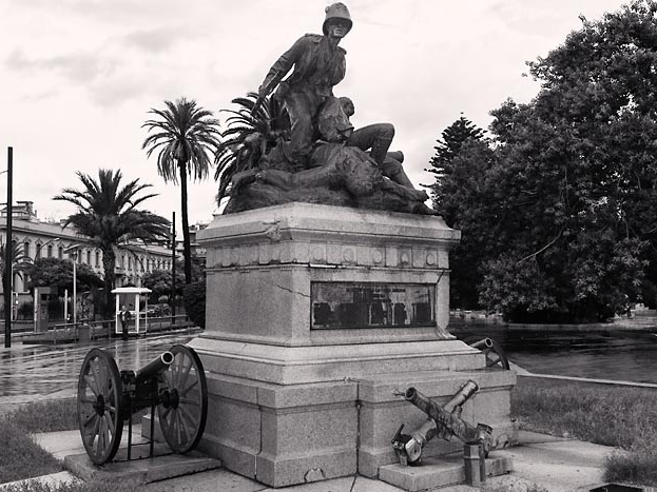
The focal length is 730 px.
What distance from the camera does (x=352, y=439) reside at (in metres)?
6.39

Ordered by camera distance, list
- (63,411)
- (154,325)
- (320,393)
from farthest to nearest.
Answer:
1. (154,325)
2. (63,411)
3. (320,393)

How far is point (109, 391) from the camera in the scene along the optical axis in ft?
20.7

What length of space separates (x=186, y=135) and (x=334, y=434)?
1345 inches

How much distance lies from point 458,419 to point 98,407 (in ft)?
10.1

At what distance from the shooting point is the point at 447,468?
6063 mm

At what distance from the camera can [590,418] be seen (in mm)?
8692

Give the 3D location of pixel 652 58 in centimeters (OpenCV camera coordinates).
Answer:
(1162, -674, 2632)

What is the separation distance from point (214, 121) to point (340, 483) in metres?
35.4

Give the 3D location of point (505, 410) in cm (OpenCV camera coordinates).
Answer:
(182, 169, 753)

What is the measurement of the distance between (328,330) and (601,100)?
22611 millimetres

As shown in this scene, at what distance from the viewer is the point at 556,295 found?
107 ft

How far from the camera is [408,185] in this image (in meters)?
8.13

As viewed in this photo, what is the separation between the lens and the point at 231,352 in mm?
7136

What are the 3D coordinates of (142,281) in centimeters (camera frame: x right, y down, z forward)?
(-1932, 373, 7651)

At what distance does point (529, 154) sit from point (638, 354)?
7988 millimetres

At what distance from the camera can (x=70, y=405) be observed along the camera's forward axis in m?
10.2

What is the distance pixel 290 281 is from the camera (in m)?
6.66

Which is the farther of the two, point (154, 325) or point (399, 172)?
point (154, 325)

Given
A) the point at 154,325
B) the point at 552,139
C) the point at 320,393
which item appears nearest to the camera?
the point at 320,393

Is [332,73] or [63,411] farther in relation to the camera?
[63,411]

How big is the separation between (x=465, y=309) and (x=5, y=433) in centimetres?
5601

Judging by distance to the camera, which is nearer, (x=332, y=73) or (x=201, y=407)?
(x=201, y=407)
